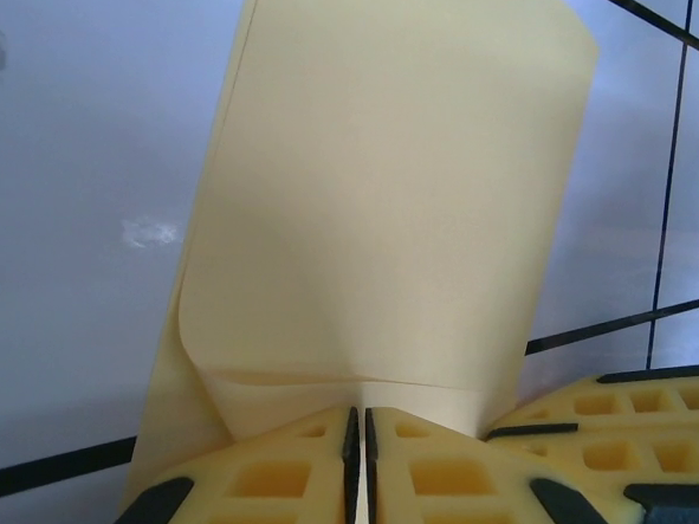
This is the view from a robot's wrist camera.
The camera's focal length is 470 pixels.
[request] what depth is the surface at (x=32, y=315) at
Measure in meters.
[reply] around 0.062 m
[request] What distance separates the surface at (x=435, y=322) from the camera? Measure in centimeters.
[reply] around 10.6 cm
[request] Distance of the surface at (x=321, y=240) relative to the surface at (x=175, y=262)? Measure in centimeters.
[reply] around 2.6 cm
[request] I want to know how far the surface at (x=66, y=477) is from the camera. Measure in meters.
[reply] around 0.067 m
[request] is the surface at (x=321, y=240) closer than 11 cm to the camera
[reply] yes
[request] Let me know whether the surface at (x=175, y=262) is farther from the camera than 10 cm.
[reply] no
